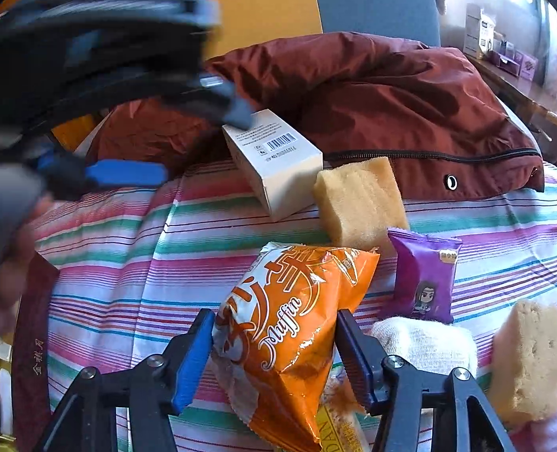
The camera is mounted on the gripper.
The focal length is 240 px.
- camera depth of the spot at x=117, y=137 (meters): 0.201
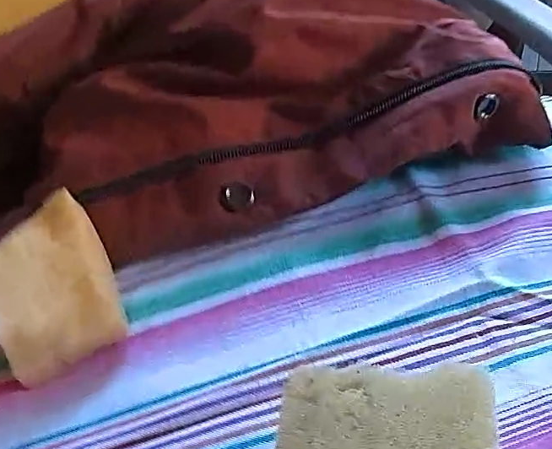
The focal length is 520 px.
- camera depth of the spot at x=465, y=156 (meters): 0.264
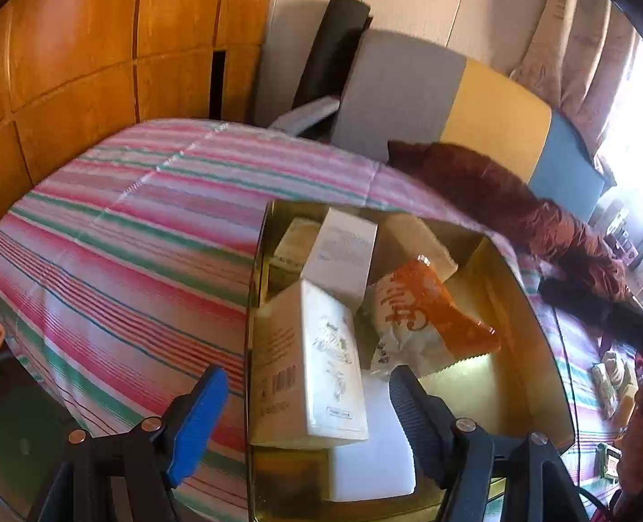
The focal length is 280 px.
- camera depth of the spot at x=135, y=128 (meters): 0.490
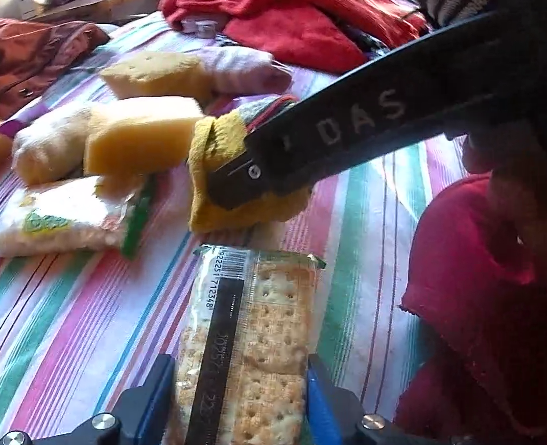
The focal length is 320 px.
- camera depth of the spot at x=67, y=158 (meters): 0.175
